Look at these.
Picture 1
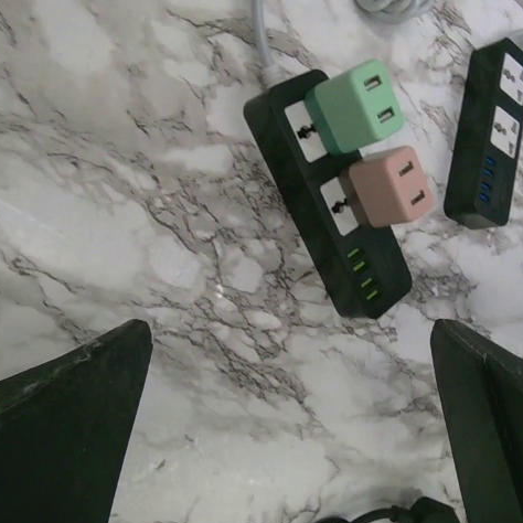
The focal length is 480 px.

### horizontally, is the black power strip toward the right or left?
right

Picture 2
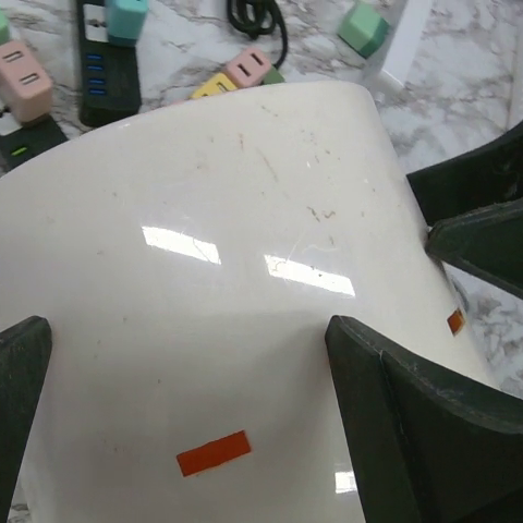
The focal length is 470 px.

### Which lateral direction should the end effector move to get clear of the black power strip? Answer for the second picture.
right

